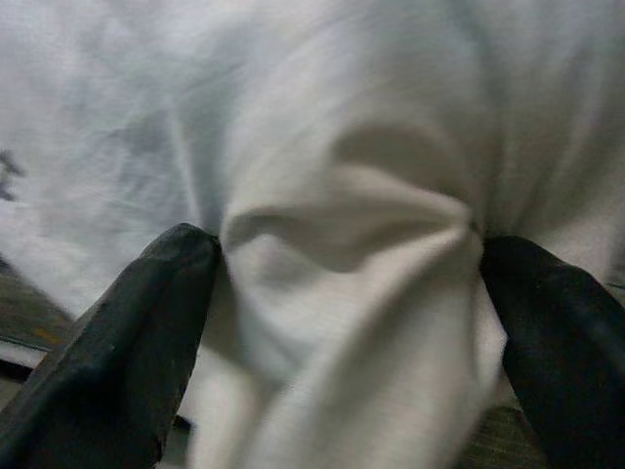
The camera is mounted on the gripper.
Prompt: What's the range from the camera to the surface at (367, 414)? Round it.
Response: roughly 8 cm

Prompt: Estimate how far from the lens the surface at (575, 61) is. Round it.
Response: roughly 7 cm

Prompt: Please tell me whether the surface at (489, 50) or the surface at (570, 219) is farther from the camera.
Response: the surface at (570, 219)

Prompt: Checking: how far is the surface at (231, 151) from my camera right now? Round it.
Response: roughly 8 cm

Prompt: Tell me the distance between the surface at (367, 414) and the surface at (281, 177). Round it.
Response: roughly 5 cm

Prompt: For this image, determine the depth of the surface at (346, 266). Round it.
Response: roughly 8 cm

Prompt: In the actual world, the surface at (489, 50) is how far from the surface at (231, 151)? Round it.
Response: roughly 5 cm

